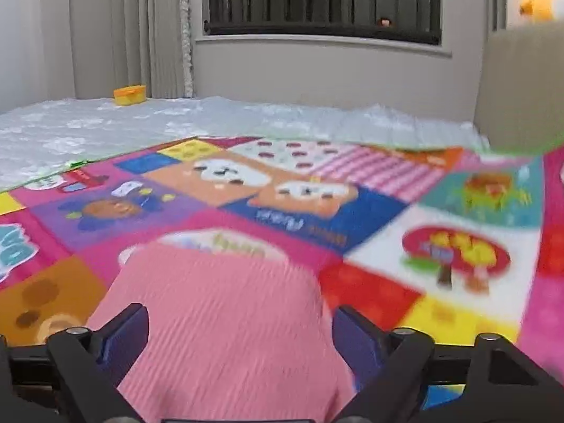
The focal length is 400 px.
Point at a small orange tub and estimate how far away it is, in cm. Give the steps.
Pixel: (128, 94)
Edge pixels: (113, 98), (146, 92)
Apparent size = √((146 − 113)² + (98 − 92)²) = 34 px
Physical size ≈ 12.2 cm
Depth = focal length × physical size / apparent size = 400 × 12.2 / 34 = 143.5 cm
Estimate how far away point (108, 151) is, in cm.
80.7
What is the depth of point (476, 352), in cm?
7.7
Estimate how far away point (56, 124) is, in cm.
113.7
